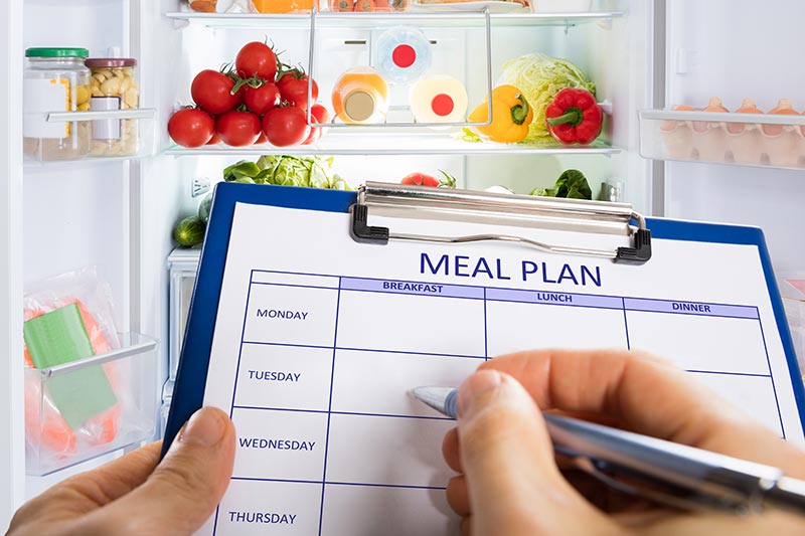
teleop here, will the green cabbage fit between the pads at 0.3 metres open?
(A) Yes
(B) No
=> (A)
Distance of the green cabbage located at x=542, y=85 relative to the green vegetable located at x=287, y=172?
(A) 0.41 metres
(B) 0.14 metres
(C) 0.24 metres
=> (A)
